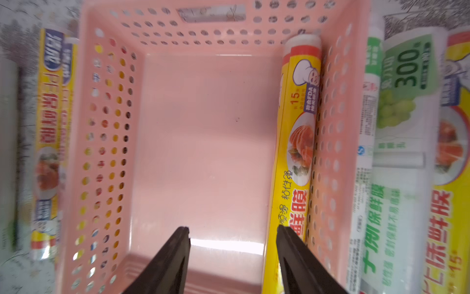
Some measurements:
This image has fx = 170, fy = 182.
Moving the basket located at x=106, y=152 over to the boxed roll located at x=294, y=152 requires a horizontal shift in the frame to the right.
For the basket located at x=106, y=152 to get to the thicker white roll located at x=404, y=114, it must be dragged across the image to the right.
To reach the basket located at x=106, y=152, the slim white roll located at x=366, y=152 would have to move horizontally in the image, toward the left.
